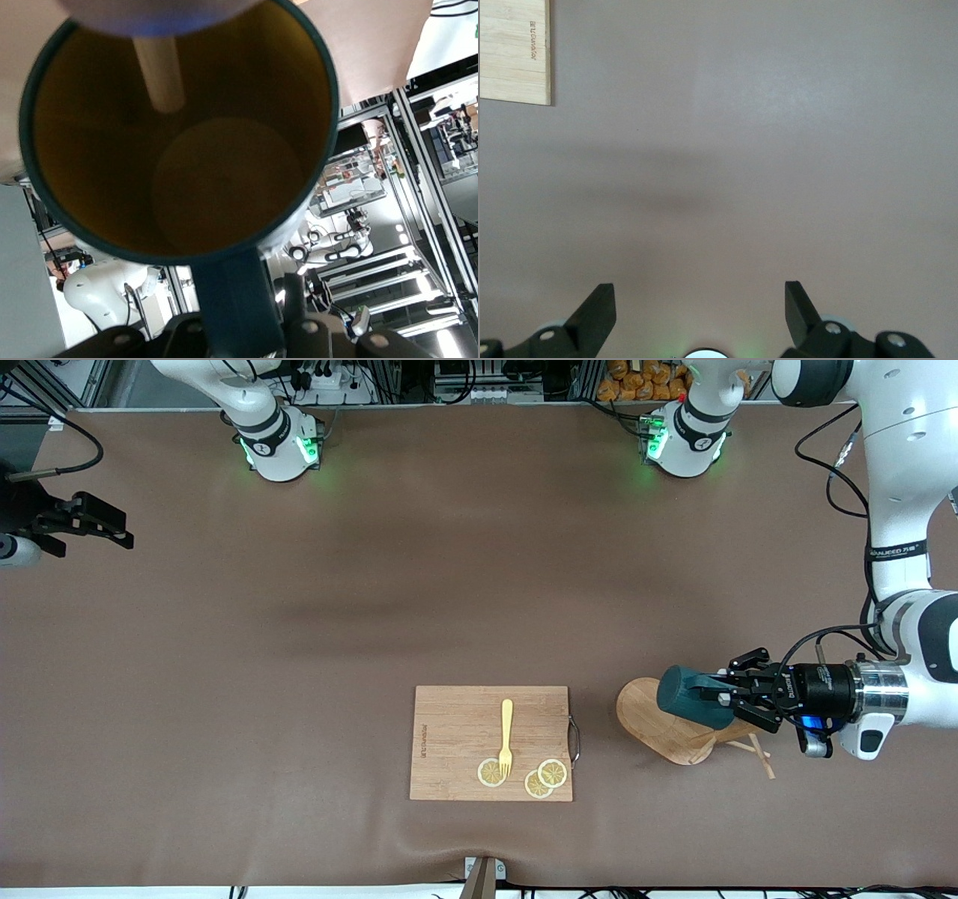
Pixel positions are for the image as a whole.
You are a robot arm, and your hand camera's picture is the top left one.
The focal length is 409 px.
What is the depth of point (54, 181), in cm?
10.5
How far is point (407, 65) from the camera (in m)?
1.365
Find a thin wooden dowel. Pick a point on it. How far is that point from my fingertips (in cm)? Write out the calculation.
Where the fingertips would meet: at (261, 310), depth ≈ 16.4 cm
Thin wooden dowel: at (163, 73), depth ≈ 13.6 cm
Ahead = object depth - fingertip depth = 13.6 - 16.4 = -2.8 cm
Right of the fingertips ≈ -3.1 cm
Down from the fingertips ≈ -9.0 cm
Total distance = √(ahead² + right² + down²) = √((-2.8)² + (-3.1)² + (-9.0)²) = 9.9 cm
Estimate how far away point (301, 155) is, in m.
0.165
